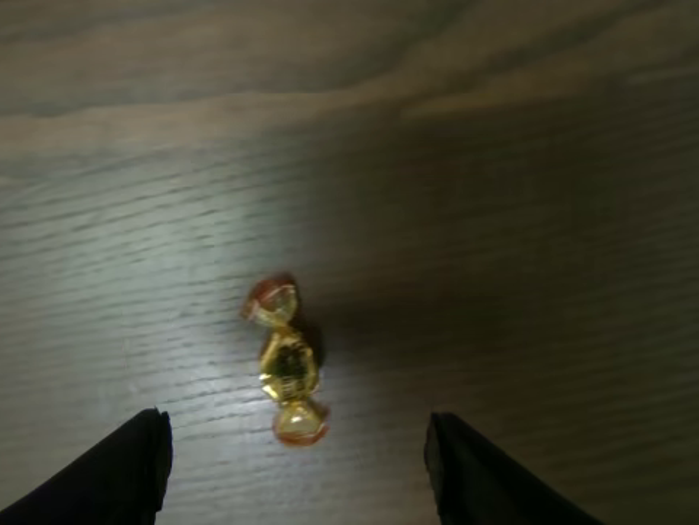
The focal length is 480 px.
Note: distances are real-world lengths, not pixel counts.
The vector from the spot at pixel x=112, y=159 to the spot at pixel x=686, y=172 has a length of 19.8 cm.
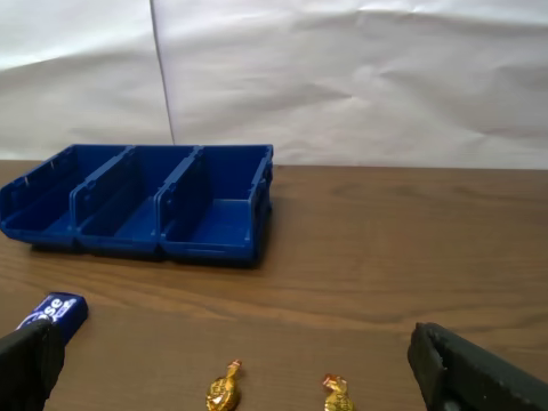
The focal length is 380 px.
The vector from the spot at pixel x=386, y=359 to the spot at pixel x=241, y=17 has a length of 44.8 cm.
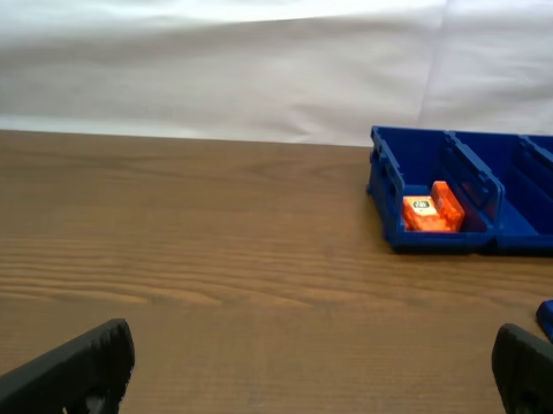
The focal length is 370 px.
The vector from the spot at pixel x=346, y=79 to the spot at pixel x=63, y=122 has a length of 43.9 cm.
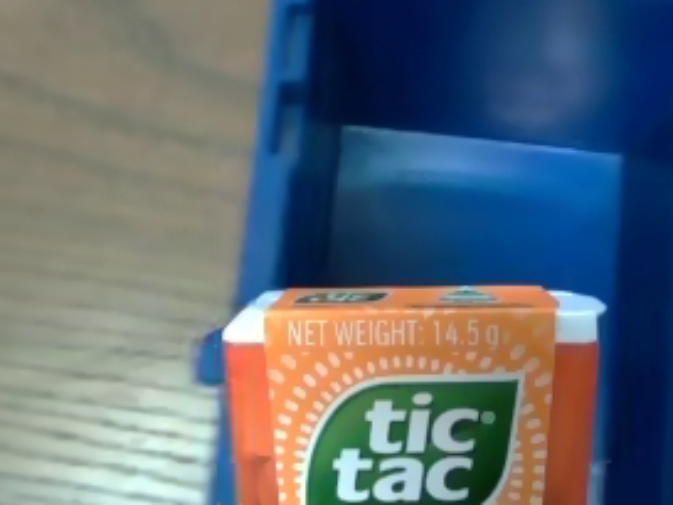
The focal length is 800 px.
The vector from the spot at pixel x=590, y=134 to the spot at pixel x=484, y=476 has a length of 15.7 cm.
